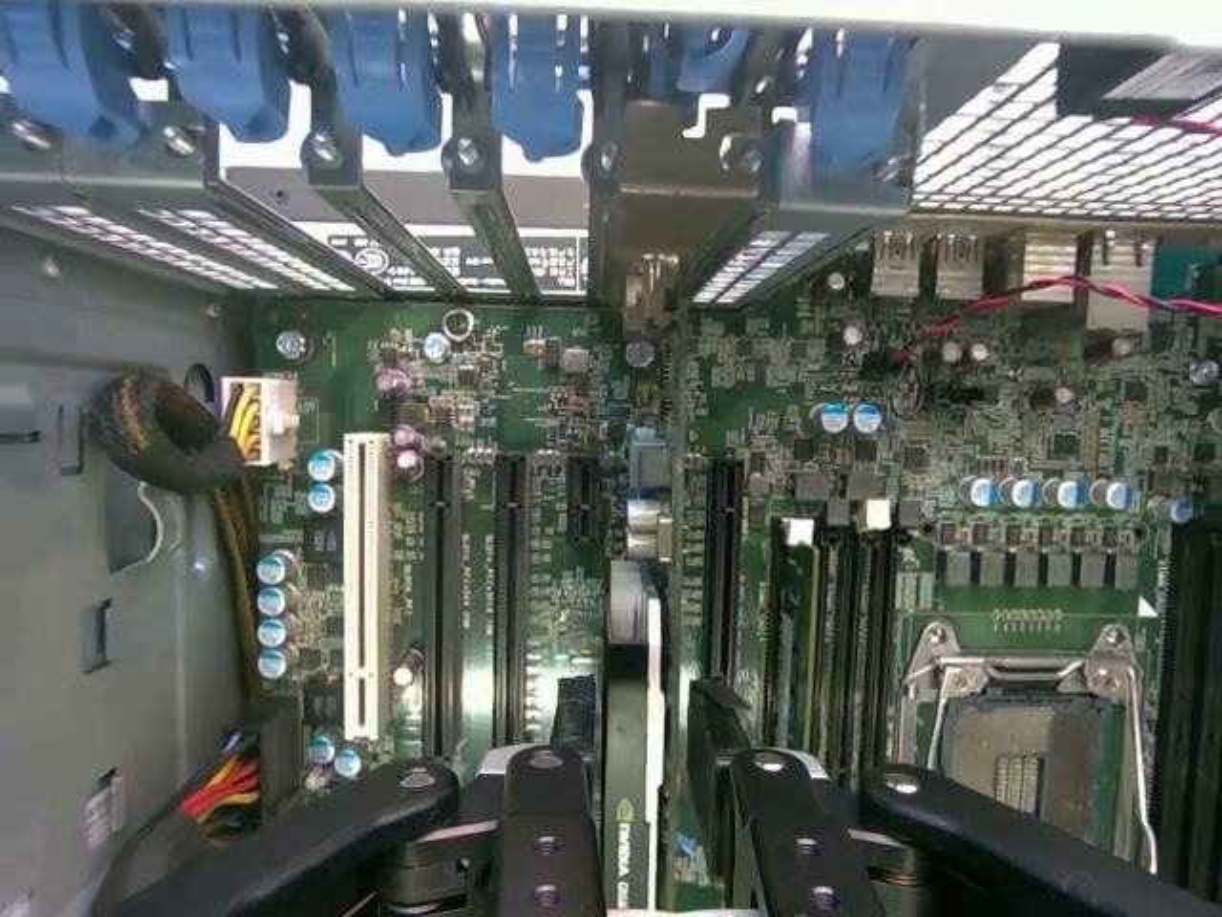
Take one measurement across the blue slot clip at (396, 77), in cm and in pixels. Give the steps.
Real size ≈ 1.2 cm
Edge pixels: (341, 88), (433, 71)
Size in pixels = sqrt((433 - 341)^2 + (88 - 71)^2) = 94 px
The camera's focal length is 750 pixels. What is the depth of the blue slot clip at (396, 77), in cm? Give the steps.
Distance = focal length * real size / size in pixels = 750 * 1.2 / 94 = 9.6 cm
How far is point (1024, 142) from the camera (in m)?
0.136
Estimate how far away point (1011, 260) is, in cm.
19.8
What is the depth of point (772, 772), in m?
0.104
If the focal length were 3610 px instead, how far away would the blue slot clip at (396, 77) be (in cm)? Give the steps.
Distance = focal length * real size / size in pixels = 3610 * 1.2 / 94 = 46.1 cm
